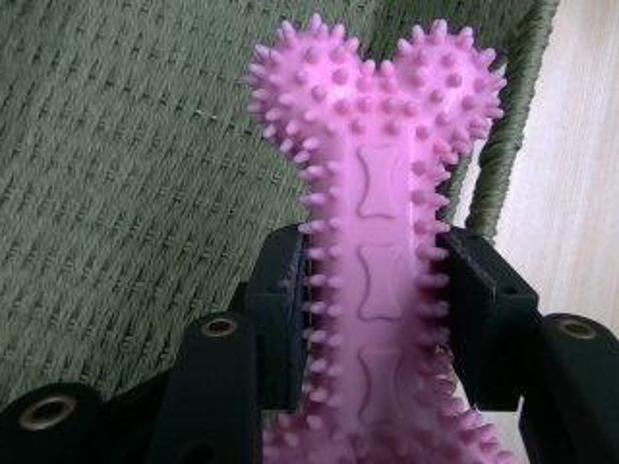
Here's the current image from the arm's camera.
Question: Is the spiky pink bone toy at pixel (380,232) nearer than 7 inches to the camera or not?
Answer: yes

Question: Does the spot at (16,41) lie farther from the camera than the spot at (322,78)?
Answer: yes

Question: What is the depth value of the spot at (12,234)? Measure in inches.
Answer: ~9.2 inches

